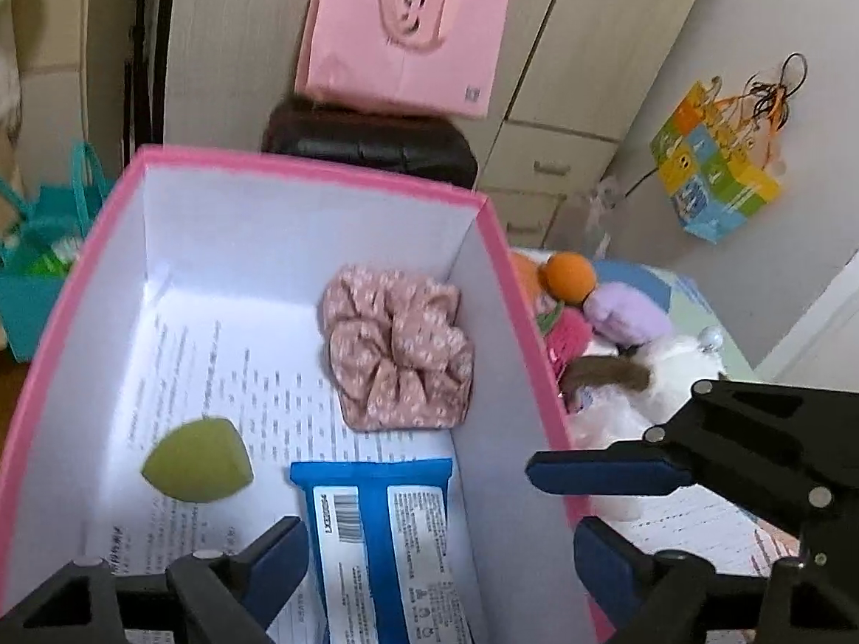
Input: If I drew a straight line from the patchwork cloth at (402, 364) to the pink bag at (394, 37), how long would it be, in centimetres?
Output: 69.0
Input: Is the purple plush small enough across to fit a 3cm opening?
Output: No
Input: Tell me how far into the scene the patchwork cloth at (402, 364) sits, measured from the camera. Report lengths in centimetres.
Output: 31.0
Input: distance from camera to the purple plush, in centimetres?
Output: 37.3
